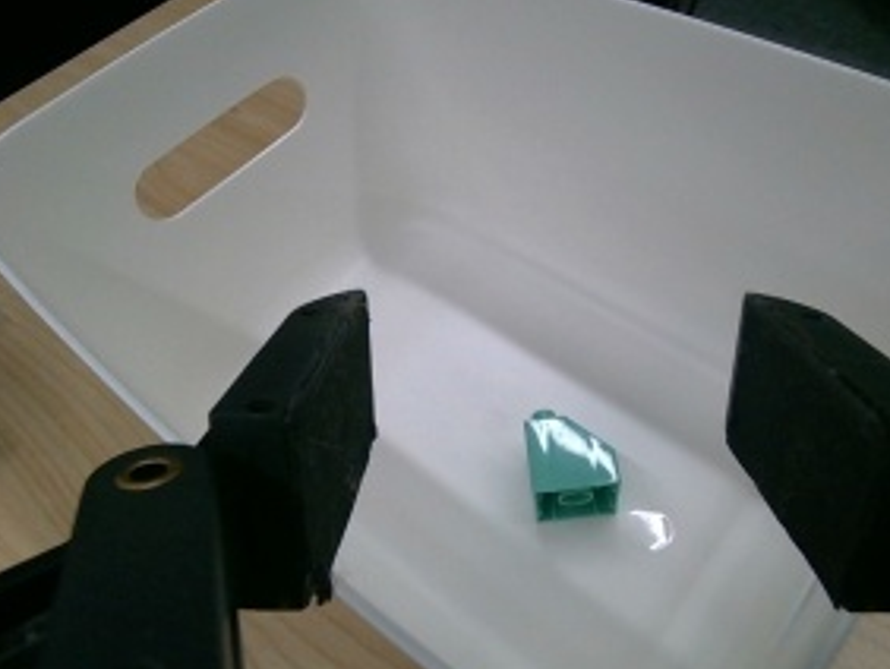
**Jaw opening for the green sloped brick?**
1.2 in

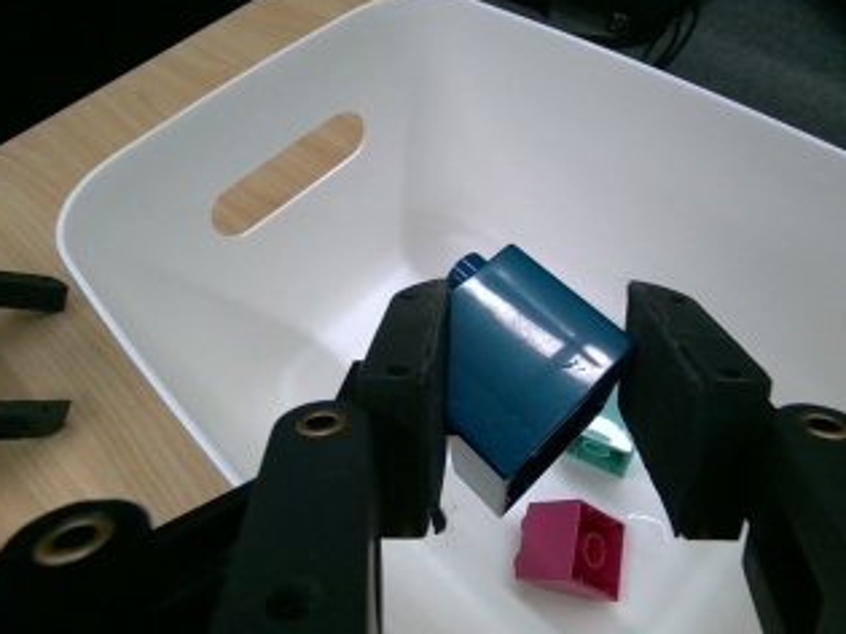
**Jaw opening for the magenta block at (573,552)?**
1.6 in

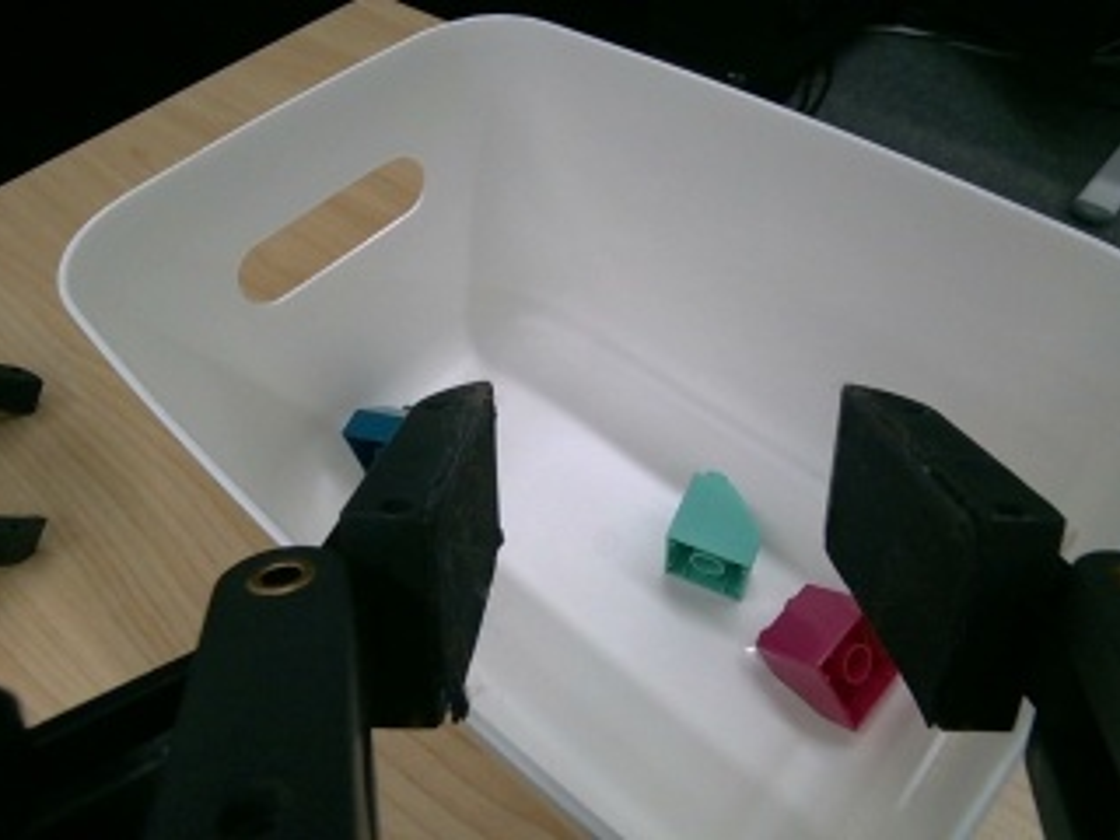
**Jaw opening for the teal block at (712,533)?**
1.2 in

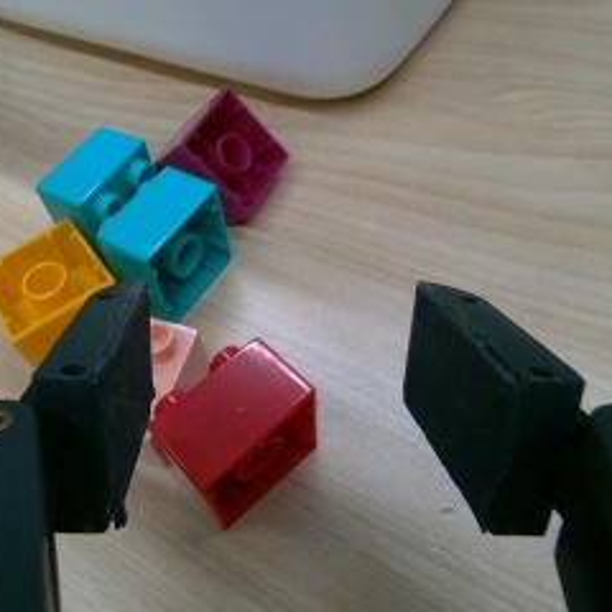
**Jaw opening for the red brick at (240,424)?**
1.2 in

